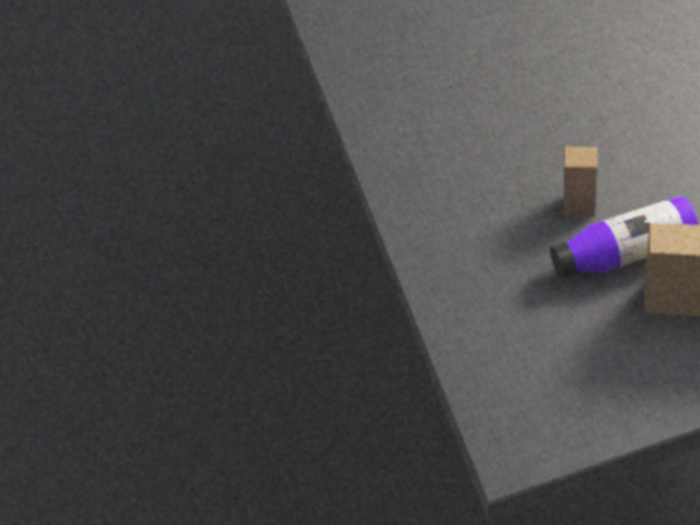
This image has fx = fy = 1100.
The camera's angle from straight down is 41 deg.
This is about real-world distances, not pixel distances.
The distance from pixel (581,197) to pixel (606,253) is 0.079 meters.
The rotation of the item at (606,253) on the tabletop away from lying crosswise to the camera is 16 deg.
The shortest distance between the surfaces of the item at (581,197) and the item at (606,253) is 0.032 meters.
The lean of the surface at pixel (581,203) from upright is 0 deg.
